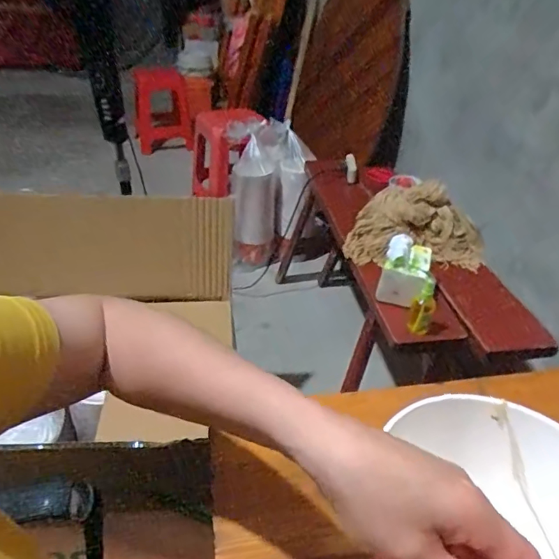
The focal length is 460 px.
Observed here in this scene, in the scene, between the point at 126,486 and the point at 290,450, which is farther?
the point at 126,486

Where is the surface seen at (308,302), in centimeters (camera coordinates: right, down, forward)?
(11.1, 8.9, 175.6)

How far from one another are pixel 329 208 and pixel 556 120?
0.765 m

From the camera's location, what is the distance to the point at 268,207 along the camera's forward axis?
1.764 m

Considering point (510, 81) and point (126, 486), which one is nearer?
point (126, 486)

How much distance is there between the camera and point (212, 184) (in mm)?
2296

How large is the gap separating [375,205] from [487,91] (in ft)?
1.429

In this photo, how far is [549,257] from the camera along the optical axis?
1096mm

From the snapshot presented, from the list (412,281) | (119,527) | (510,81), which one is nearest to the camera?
(119,527)

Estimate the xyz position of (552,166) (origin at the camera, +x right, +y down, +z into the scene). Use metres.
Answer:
(0.637, -0.264, 1.069)

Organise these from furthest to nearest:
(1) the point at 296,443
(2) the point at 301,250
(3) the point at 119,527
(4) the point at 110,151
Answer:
1. (2) the point at 301,250
2. (4) the point at 110,151
3. (3) the point at 119,527
4. (1) the point at 296,443

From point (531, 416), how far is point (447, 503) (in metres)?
0.146

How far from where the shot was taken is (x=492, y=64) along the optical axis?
45.53 inches

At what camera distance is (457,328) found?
3.001 ft

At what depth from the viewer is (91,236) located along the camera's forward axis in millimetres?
887

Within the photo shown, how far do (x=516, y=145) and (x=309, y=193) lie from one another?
66.0cm

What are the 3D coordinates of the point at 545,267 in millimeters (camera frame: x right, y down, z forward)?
(643, -30, 1106)

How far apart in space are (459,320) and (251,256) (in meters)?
1.001

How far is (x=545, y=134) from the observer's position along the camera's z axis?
108.3 centimetres

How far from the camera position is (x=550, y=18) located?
1007 mm

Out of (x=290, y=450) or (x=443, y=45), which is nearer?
(x=290, y=450)

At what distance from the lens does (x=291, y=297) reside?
5.822 ft

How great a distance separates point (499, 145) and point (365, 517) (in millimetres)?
1206
